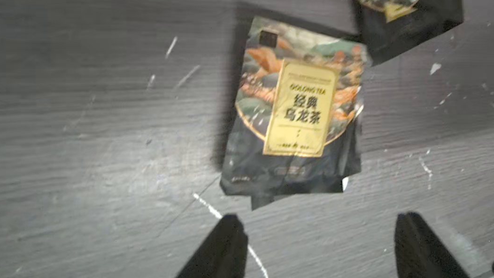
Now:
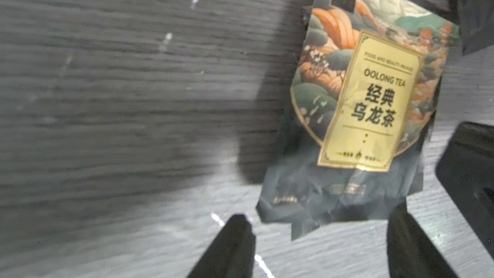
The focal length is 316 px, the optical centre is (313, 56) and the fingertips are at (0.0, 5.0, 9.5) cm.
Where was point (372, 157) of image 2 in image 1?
[306, 146]
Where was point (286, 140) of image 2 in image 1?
[237, 138]
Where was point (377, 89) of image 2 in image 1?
[302, 97]
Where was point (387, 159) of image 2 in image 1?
[319, 147]
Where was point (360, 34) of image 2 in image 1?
[283, 61]
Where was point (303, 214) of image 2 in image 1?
[255, 189]
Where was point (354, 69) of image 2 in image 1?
[282, 86]
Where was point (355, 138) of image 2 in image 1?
[290, 133]
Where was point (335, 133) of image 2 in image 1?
[274, 131]
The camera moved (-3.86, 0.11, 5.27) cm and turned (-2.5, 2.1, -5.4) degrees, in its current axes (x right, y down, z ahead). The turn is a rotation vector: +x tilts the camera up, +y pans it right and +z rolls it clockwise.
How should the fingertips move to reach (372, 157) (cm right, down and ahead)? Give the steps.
Same point in image 1: (306, 146)
Lens distortion: small
Corrected for the turn = (306, 146) rotated by (2.5, -2.1, 5.4) degrees = (287, 130)
Disparity in x = 287 - 372 = -85 px
Pixels from centre = 287 - 313 = -26 px
Depth = (focal length * move right - pixels from centre * move ahead) / disparity = (316 * (-3.86) - (-26) * 5.27) / (-85) = (-1219.76 - (-137.02)) / (-85) = -1082.74 / (-85) = 12.7 cm
Right of the camera ≈ 2.4 cm
Down from the camera ≈ 3.8 cm
Offset = (right, down, depth) - fingertips = (2.4, 3.8, 12.7) - (0.0, 5.0, 9.5) = (2.4, -1.2, 3.2) cm
Would the fingertips close on that exact spot? no
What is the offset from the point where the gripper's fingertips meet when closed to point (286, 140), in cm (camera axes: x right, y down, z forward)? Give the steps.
Same point in image 1: (237, 138)
Lens distortion: small
Corrected for the turn = (237, 138) rotated by (2.5, -2.1, 5.4) degrees = (219, 116)
Disparity in x = 219 - 286 = -67 px
Pixels from centre = 219 - 313 = -94 px
Depth = (focal length * move right - pixels from centre * move ahead) / disparity = (316 * (-3.86) - (-94) * 5.27) / (-67) = (-1219.76 - (-495.38)) / (-67) = -724.38 / (-67) = 10.8 cm
Right of the camera ≈ -0.9 cm
Down from the camera ≈ 2.7 cm
Offset = (right, down, depth) - fingertips = (-0.9, 2.7, 10.8) - (0.0, 5.0, 9.5) = (-0.9, -2.3, 1.3) cm
Would the fingertips close on that exact spot? no
